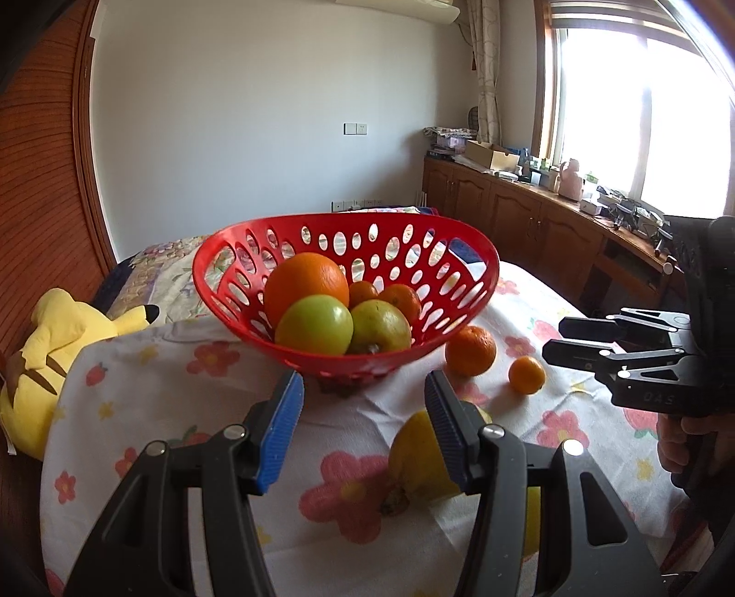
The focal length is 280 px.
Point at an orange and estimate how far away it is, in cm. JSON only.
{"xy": [307, 274], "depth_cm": 22.4}
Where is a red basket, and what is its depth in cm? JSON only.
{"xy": [396, 247], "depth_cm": 32.8}
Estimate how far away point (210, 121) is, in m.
1.32
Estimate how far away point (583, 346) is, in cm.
14.0
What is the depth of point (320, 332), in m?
0.18
